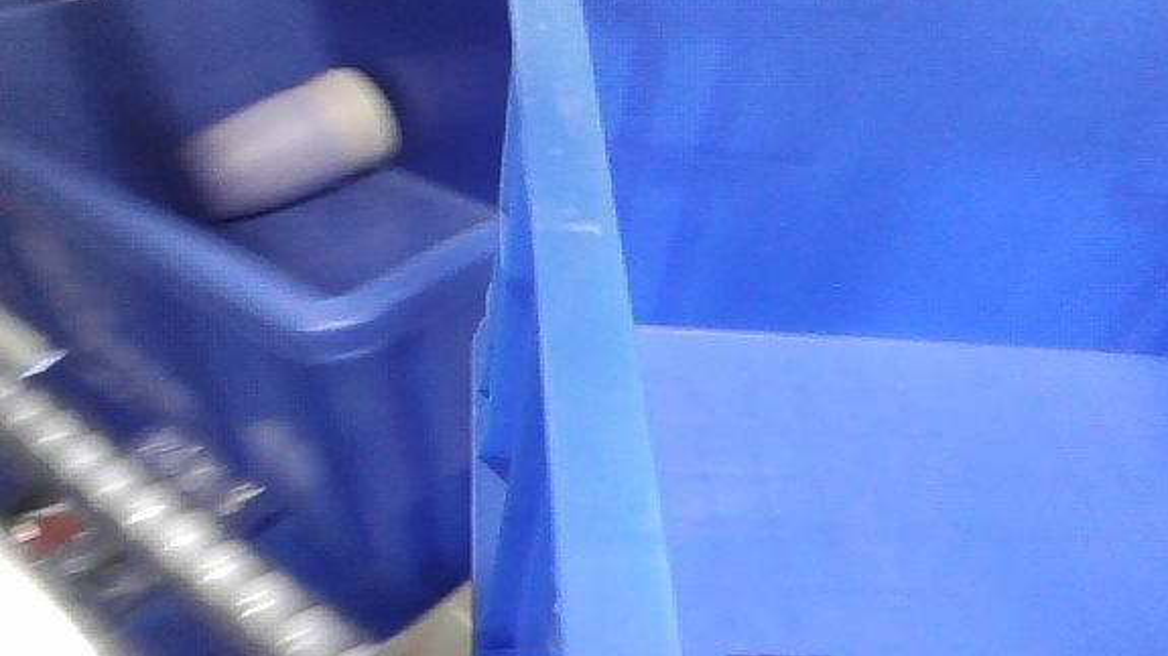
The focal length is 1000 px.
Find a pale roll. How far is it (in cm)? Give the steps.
Location: (295, 139)
Edge pixels: (197, 187), (388, 103)
Size in the image = √((388 - 197)² + (187 - 103)²) = 209 px
True size ≈ 14.7 cm
Depth = focal length · true size / size in the image = 1000 · 14.7 / 209 = 70.3 cm
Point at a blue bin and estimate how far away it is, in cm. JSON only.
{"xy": [935, 579], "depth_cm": 32.2}
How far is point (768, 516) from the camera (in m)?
0.335
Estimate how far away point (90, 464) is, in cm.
53.0
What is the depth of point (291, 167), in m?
0.704
